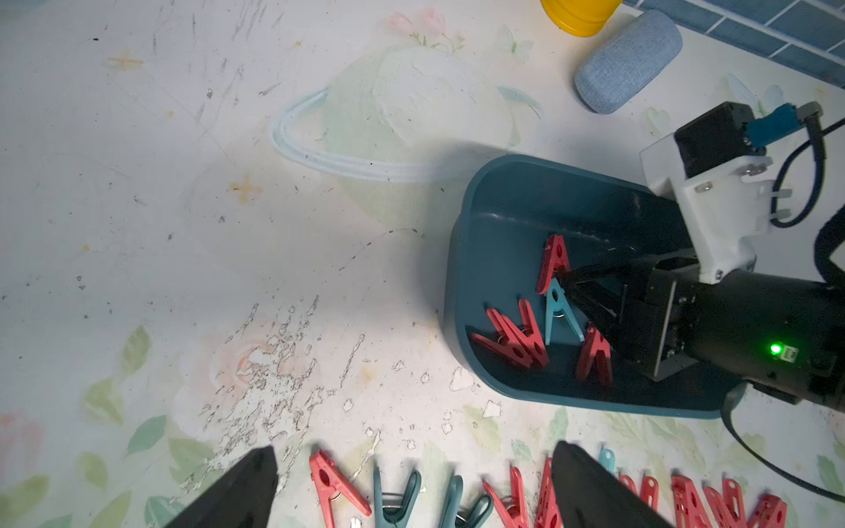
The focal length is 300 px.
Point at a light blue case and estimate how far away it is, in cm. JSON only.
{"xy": [635, 56], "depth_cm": 31.3}
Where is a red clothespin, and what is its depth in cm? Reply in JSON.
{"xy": [332, 485], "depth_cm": 20.9}
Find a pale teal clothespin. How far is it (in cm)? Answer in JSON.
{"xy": [556, 299], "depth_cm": 27.4}
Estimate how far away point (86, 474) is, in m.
0.187
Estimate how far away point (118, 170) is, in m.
0.223
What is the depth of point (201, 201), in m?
0.231
